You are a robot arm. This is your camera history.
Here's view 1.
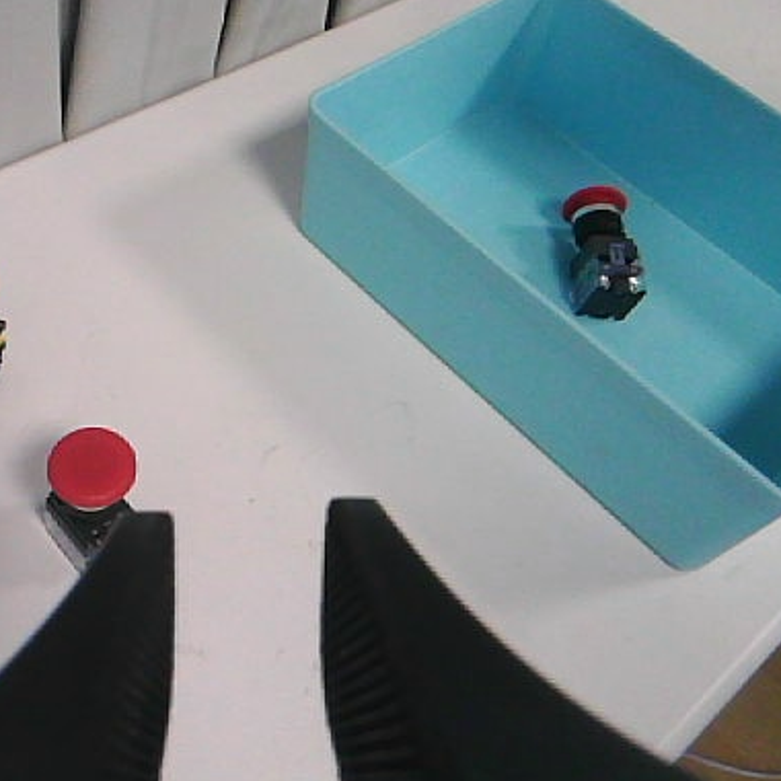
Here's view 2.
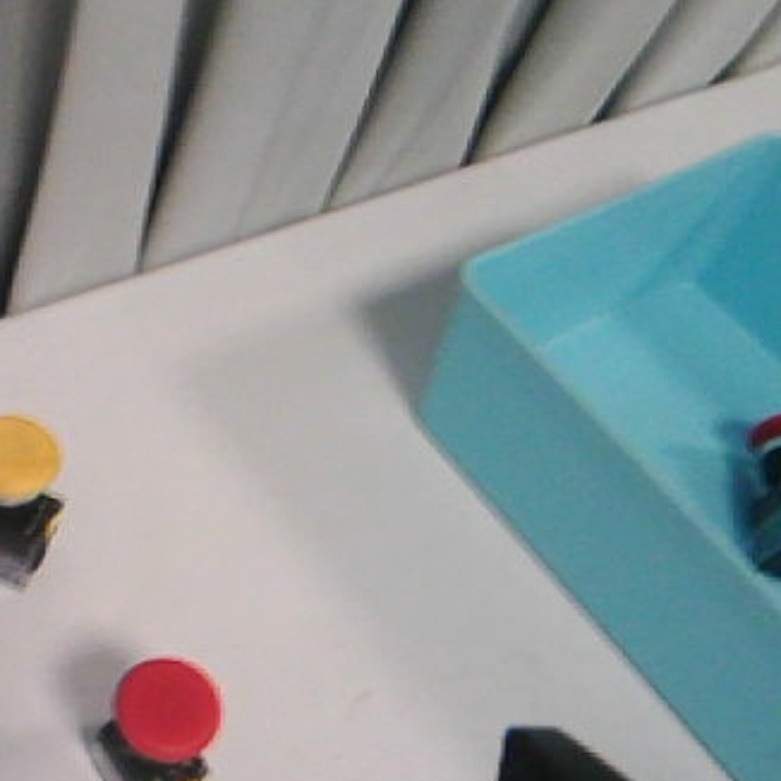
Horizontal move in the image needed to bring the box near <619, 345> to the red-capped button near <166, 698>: left.
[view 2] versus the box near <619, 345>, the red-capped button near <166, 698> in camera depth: closer
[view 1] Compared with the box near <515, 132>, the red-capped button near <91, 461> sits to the left in the photo.
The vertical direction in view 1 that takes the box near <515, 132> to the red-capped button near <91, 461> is down.
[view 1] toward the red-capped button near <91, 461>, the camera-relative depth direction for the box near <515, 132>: closer
